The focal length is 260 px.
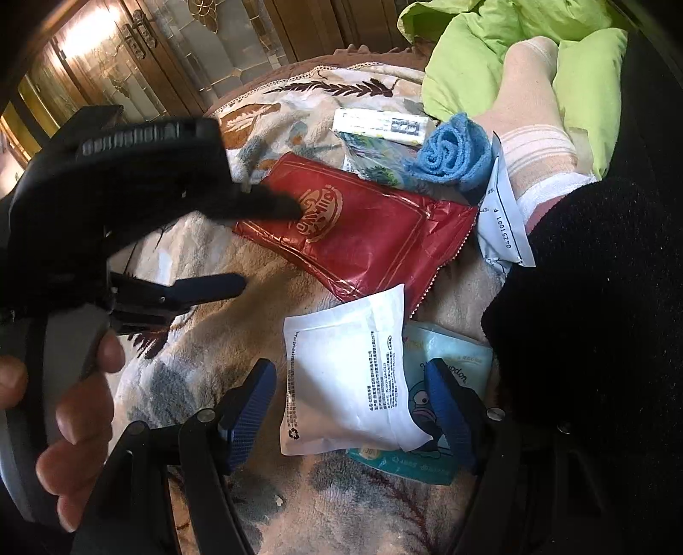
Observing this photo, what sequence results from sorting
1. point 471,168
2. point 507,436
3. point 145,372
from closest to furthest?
point 507,436, point 471,168, point 145,372

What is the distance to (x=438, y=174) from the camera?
0.115 metres

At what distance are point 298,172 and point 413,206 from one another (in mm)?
91

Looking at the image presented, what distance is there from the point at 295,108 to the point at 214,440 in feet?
1.142

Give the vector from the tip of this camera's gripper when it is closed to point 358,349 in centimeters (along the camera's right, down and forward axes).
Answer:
(0.3, -1.1, -1.1)

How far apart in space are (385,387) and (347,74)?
41.3cm

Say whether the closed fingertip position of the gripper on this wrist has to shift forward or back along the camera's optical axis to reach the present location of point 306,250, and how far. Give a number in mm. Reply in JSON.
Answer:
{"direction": "forward", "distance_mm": 23}

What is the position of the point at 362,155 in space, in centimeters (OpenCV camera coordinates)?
(0.8, -8.1, 13.9)

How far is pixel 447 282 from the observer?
14.9 cm

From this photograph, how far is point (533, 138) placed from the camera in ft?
0.392

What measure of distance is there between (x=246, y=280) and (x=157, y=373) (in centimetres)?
10.1

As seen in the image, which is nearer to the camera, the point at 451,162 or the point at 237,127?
the point at 451,162

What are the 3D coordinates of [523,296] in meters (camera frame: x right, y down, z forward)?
(0.080, 0.001, 0.102)

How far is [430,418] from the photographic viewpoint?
10.4 centimetres

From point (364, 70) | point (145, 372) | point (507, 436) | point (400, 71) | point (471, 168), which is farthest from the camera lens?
point (364, 70)

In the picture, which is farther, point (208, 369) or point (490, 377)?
point (208, 369)

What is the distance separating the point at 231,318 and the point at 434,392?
5.44 inches

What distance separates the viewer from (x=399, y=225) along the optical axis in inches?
5.18

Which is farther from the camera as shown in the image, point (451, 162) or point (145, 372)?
point (145, 372)

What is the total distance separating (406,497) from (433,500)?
0.015 m

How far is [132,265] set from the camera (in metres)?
0.236

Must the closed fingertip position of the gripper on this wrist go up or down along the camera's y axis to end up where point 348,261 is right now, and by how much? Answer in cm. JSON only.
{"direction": "up", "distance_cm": 5.3}

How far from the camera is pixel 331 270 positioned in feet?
0.467

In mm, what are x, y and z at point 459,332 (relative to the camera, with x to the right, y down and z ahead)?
(61, 21, 134)

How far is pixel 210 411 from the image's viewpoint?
0.246ft

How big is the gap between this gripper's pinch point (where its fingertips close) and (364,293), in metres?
0.037

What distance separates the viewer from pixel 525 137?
0.124 metres
